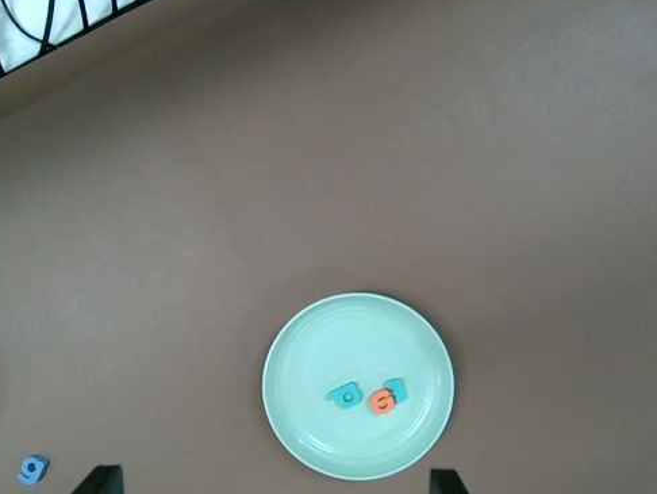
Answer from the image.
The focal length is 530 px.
Give the horizontal offset in the image from the fingertips to the green plate seen at (326,437). (Unit: inches)
right by 1.0
would 35 inches of forward travel leave the gripper short of the green plate seen at (326,437)
No.
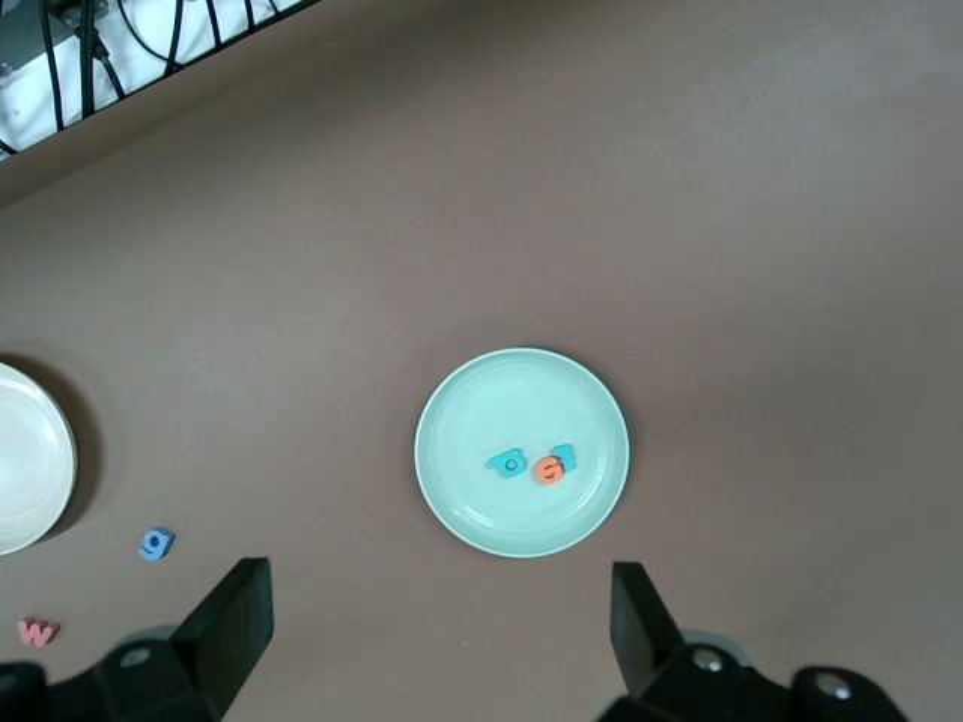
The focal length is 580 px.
would 6.7 inches of forward travel leave the gripper short of the green plate seen at (467,512)
Yes.
